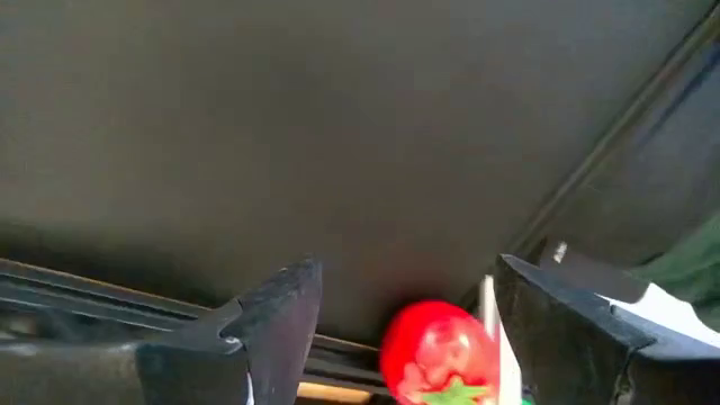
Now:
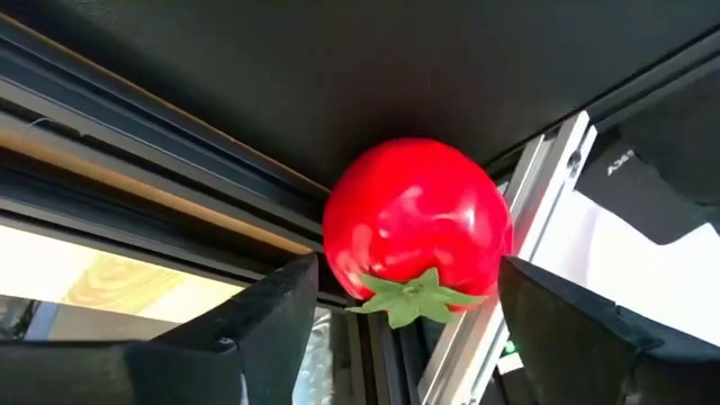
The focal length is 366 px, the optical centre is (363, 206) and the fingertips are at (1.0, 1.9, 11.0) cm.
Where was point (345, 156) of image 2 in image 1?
[379, 324]
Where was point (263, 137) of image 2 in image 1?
[326, 327]
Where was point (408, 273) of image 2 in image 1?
[442, 384]
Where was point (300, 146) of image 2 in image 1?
[349, 325]
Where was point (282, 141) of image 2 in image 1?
[340, 327]
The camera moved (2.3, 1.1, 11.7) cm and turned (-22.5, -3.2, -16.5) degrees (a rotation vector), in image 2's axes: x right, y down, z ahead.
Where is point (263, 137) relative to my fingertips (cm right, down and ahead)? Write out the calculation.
In image 1: (326, 327)
Lens distortion: small
Corrected for the turn = (326, 327) rotated by (22.5, 3.2, 16.5) degrees = (337, 169)
Shift in x = 337 - 263 = 74 px
Pixels from centre = 337 - 363 = -26 px
Depth = (focal length × move right - pixels from centre × move ahead) / shift = (366 × 2.3 - (-26) × 11.7) / 74 = (841.8 - (-304.2)) / 74 = 1146 / 74 = 15.5 cm
Right of the camera = (x - centre x) × depth / focal length = (263 - 363) × 15.5 / 366 = -4.2 cm
Down from the camera = (y - centre y) × depth / focal length = (137 - 206) × 15.5 / 366 = -2.9 cm
Offset = (right, down, depth) - fingertips = (-4.2, -2.9, 15.5) - (1.0, 1.9, 11.0) = (-5.2, -4.8, 4.5) cm
Would the fingertips close on that exact spot? no
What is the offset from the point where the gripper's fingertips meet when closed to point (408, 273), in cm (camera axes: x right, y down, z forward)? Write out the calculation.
In image 1: (442, 384)
Lens distortion: small, but the shift is too small to rely on once the turn is undone
Depth ≈ 11.3 cm
Right of the camera = (x - centre x) × depth / focal length = (408 - 363) × 11.3 / 366 = 1.4 cm
Down from the camera = (y - centre y) × depth / focal length = (273 - 206) × 11.3 / 366 = 2.1 cm
Offset = (right, down, depth) - fingertips = (1.4, 2.1, 11.3) - (1.0, 1.9, 11.0) = (0.4, 0.2, 0.3) cm
Would the fingertips close on that exact spot? yes
